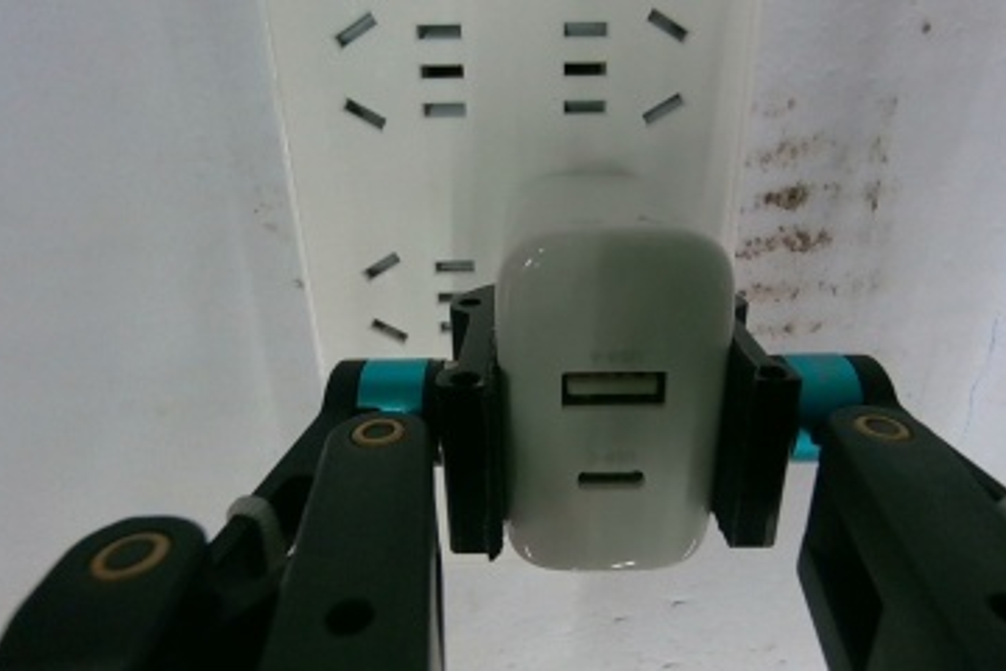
**Question:** If this photo were rotated 90 degrees clockwise, would the smooth white boxy charger be below or above the white power strip?
**Answer:** below

**Question:** On the horizontal interval spanning the centers of the smooth white boxy charger and the white power strip, which end, left or right, is the smooth white boxy charger at?
**Answer:** right

